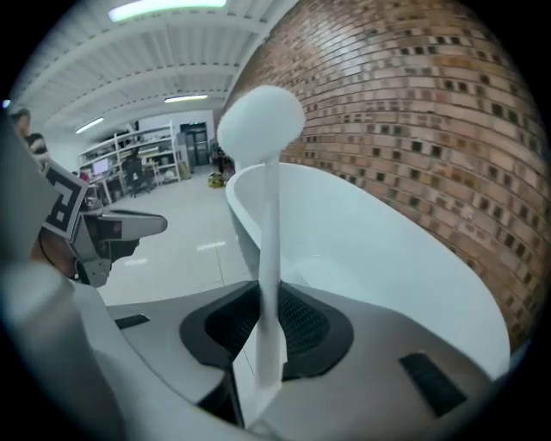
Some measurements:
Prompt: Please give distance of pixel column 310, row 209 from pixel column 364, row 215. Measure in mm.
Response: About 331 millimetres, straight-line.

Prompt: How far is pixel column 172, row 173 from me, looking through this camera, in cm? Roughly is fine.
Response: Roughly 368 centimetres.

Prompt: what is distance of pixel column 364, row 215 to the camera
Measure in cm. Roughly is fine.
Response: I'd estimate 61 centimetres.

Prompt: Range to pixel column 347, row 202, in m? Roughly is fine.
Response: Estimated at 0.69 metres.

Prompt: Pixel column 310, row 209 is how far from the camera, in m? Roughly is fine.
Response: About 0.83 metres.

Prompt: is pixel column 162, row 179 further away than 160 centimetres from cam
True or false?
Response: true

